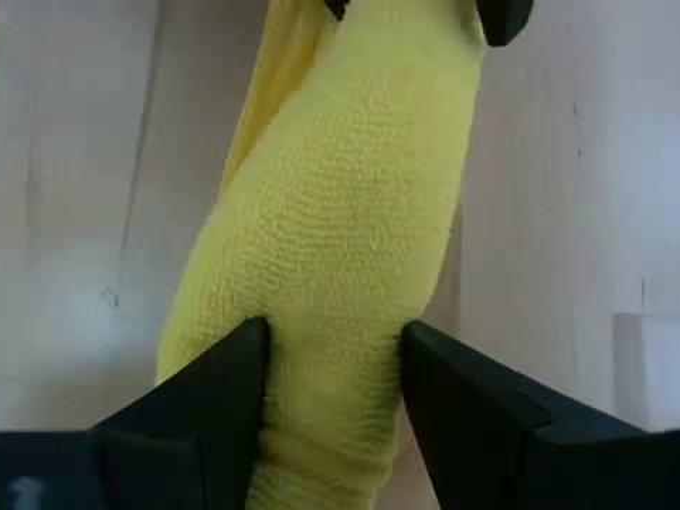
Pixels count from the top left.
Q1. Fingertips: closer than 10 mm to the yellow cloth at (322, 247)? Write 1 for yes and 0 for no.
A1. 0

